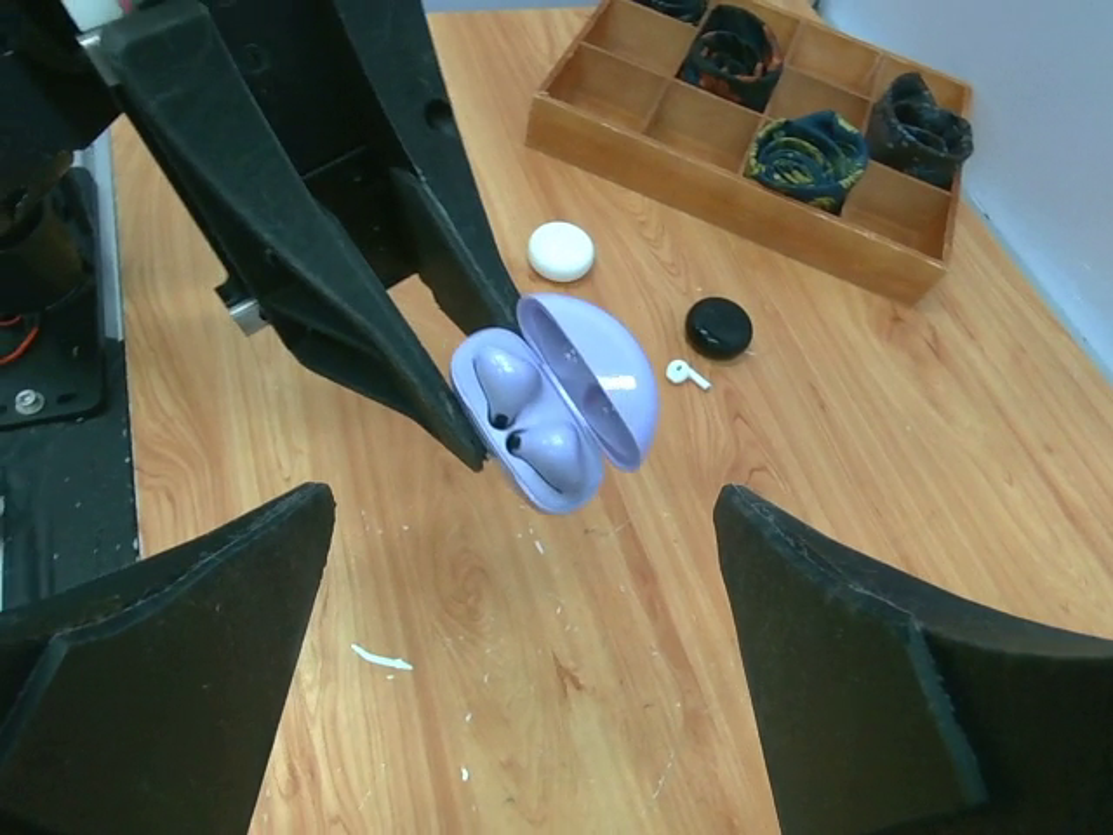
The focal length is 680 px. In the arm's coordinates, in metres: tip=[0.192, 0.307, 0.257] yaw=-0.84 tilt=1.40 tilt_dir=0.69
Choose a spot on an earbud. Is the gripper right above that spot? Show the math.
Earbud: at (508, 378)
Where the gripper would land: (453, 679)
Error right in the picture ≈ -0.005 m (as if seen from straight overhead; perspective puts the point's pixel right of the landing spot)
Error up in the picture ≈ 0.026 m
Picture right, in the arm's axes = (cos(yaw), sin(yaw)) = (cos(-0.84), sin(-0.84)) = (0.667, -0.745)
Picture up, in the arm's axes = (-sin(yaw), cos(yaw)) = (0.745, 0.667)
Move = error right × picture right + error up × picture up = -0.005 × (0.667, -0.745) + 0.026 × (0.745, 0.667) = (0.016, 0.021) m
Goal = tip + move = (0.192, 0.307) + (0.016, 0.021) = (0.208, 0.328) m
Distance to move = √(0.016² + 0.021²) = 0.026 m
Lined up (within 0.02 m)? 0.026 ≥ 0.02, so no
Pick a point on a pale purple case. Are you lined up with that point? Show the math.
Pale purple case: at (597, 373)
Where the gripper would land: (453, 679)
Error right in the picture ≈ 0.014 m
Error up in the picture ≈ 0.023 m
Picture right, in the arm's axes = (cos(yaw), sin(yaw)) = (cos(-0.84), sin(-0.84)) = (0.667, -0.745)
Picture up, in the arm's axes = (-sin(yaw), cos(yaw)) = (0.745, 0.667)
Move = error right × picture right + error up × picture up = 0.014 × (0.667, -0.745) + 0.023 × (0.745, 0.667) = (0.026, 0.005) m
Goal = tip + move = (0.192, 0.307) + (0.026, 0.005) = (0.218, 0.312) m
Distance to move = √(0.026² + 0.005²) = 0.026 m
Lined up (within 0.02 m)? 0.026 ≥ 0.02, so no
